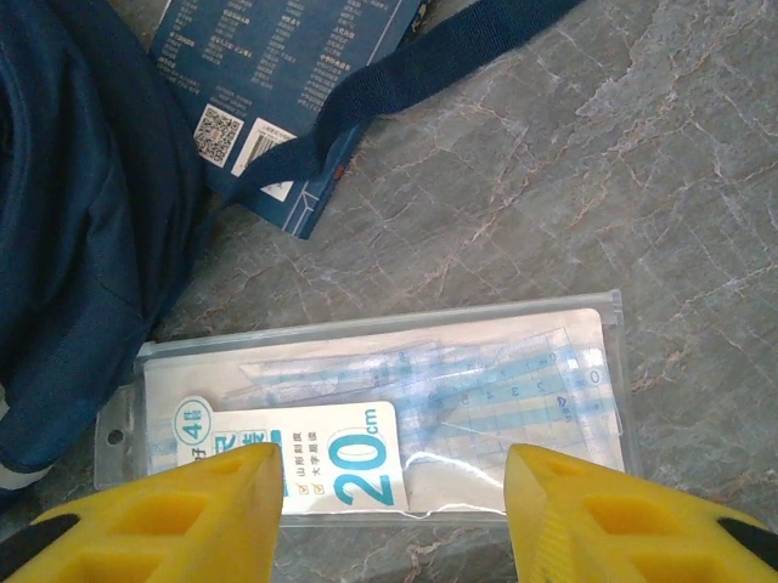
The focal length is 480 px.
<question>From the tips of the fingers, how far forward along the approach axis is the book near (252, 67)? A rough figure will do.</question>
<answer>0.18m</answer>
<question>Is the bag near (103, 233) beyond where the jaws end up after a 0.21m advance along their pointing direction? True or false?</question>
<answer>false</answer>
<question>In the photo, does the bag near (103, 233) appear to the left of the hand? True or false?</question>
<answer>true</answer>
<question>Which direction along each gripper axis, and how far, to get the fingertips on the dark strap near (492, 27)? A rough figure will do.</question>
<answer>right by 0.04m, up by 0.08m, forward by 0.17m</answer>
